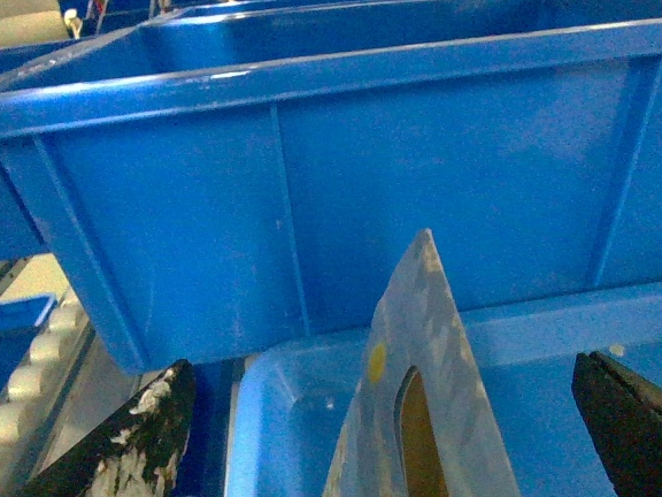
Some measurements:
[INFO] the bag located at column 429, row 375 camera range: 11.5cm
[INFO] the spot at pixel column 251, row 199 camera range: 22.9cm
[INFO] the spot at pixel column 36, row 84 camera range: 25.3cm
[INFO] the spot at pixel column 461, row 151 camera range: 23.0cm
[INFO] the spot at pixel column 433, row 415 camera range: 10.8cm
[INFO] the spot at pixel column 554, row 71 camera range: 21.5cm
